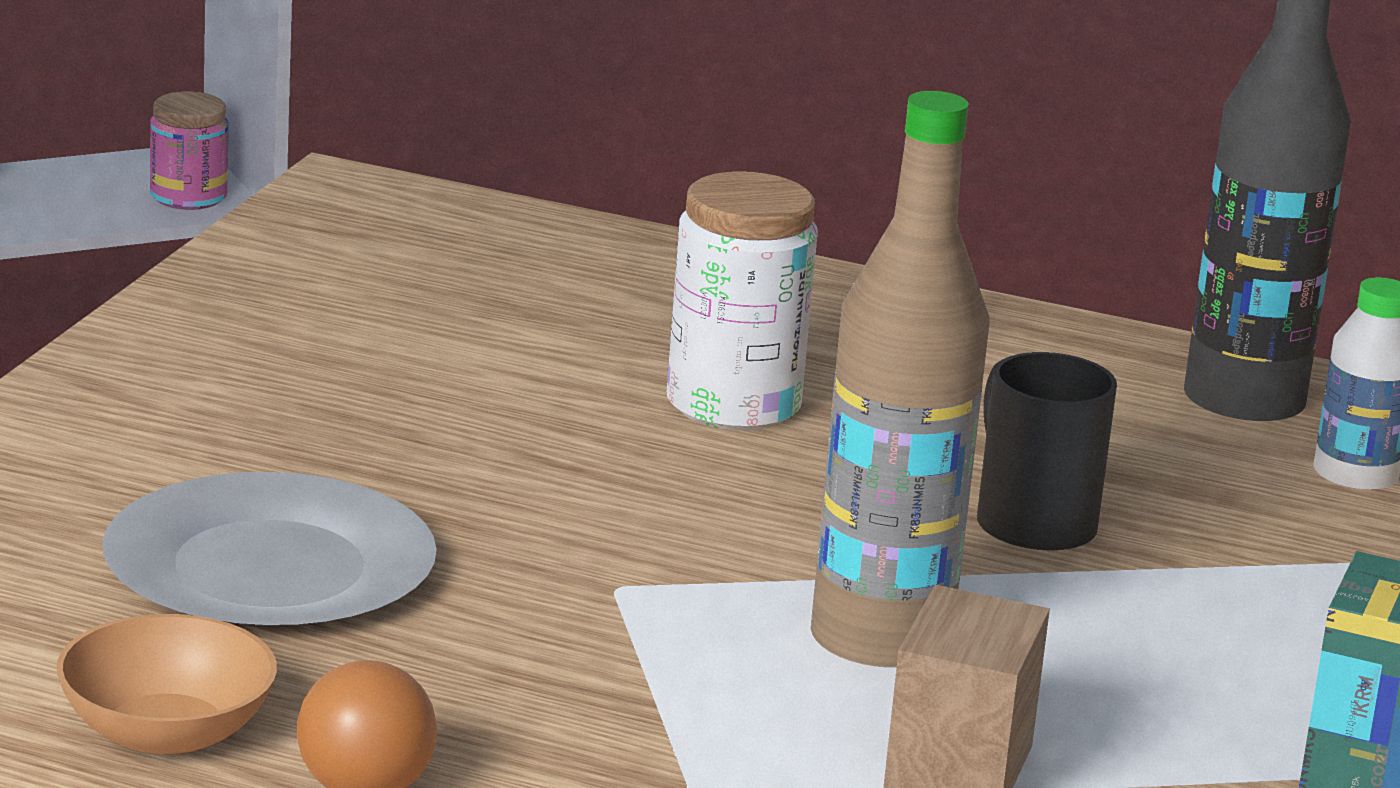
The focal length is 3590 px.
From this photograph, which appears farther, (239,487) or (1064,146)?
(1064,146)

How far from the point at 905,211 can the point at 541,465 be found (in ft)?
1.17

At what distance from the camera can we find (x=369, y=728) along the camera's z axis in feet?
5.52

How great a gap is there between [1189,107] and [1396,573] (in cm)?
349.6

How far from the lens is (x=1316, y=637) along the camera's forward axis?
1944 millimetres

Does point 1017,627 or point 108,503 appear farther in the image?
point 108,503

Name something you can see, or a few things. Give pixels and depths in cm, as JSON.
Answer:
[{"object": "block", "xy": [966, 692], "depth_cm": 172.9}, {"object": "bowl", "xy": [166, 680], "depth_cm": 179.5}]

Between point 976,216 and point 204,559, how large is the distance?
286.9 centimetres

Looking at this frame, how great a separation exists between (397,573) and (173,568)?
11.9 centimetres

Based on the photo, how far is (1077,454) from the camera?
1.99 m

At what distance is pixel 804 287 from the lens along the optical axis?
82.88 inches

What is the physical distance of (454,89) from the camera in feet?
16.39

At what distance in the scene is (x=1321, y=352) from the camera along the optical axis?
4.38 meters

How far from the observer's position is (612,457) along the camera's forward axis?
6.835 ft

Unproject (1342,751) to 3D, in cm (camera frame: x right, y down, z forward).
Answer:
(30.4, 16.9, 169.9)

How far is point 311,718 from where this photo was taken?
5.559ft

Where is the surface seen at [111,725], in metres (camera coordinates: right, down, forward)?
(-0.281, 0.158, 1.715)

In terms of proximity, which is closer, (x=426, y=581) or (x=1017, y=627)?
(x=1017, y=627)
